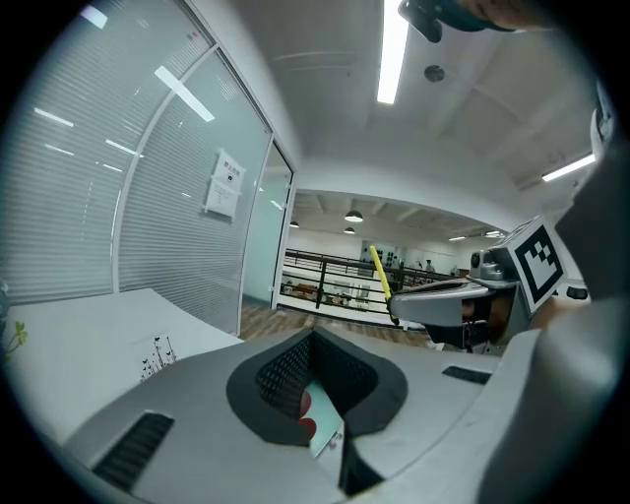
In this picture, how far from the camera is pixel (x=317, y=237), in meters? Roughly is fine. Somewhere near 4.1 metres.
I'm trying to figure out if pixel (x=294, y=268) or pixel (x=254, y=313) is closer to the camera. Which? Pixel (x=254, y=313), it seems.
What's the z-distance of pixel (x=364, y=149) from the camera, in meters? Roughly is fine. I'd say 2.4 metres.
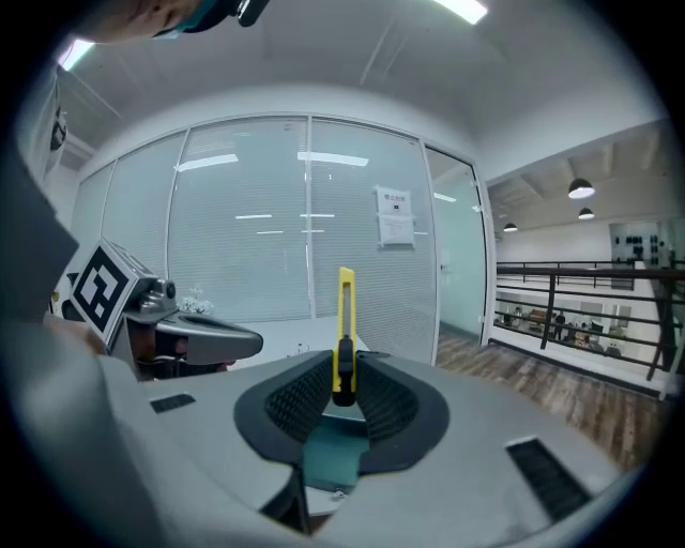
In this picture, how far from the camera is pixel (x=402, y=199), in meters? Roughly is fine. Somewhere near 1.3 metres.
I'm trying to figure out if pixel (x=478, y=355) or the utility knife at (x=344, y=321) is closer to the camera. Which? The utility knife at (x=344, y=321), it seems.
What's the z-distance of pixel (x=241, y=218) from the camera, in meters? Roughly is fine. I'd say 1.0 metres.
